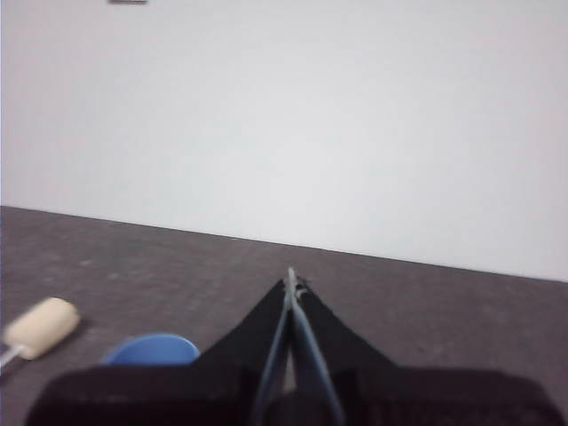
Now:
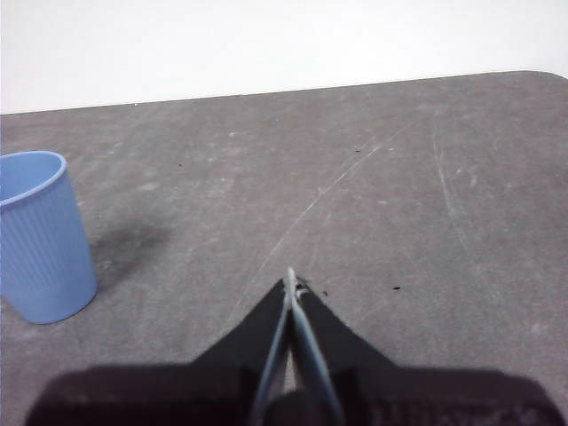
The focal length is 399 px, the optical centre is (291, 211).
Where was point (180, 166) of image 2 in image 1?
hidden
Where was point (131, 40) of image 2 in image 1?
[246, 193]
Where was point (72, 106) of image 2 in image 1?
[184, 229]
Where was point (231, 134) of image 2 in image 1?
hidden
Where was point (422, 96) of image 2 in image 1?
[488, 295]
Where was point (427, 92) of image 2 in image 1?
[493, 292]
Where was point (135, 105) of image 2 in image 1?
[234, 239]
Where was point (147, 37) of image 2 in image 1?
[259, 193]
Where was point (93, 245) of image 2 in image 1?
hidden
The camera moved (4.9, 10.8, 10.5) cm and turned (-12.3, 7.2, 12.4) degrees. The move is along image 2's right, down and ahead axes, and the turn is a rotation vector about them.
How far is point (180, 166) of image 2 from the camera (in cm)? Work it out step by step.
In image 1: hidden, so can't triangulate
Depth by eye ≈ 49.4 cm
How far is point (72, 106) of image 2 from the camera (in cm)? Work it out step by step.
In image 1: (184, 229)
Lens distortion: small
With the camera's turn undone = (184, 229) rotated by (12.3, -7.2, -12.4) degrees = (125, 172)
Shift in y = 172 − 106 = 66 px
Pixels from centre = 172 − 211 = -39 px
Depth = (focal length × move down − pixels from centre × move ahead) / shift = (399 × 10.8 − (-39) × 10.5) / 66 = (4309.2 − (-409.5)) / 66 = 4718.7 / 66 = 71.5 cm
